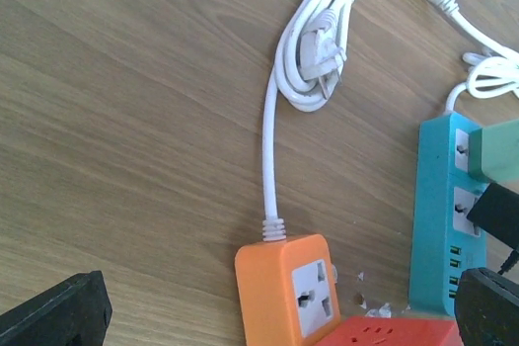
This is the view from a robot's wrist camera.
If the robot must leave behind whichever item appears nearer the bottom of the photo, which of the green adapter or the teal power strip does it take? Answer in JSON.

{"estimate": "the green adapter"}

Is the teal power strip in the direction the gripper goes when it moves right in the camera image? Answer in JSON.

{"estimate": "yes"}

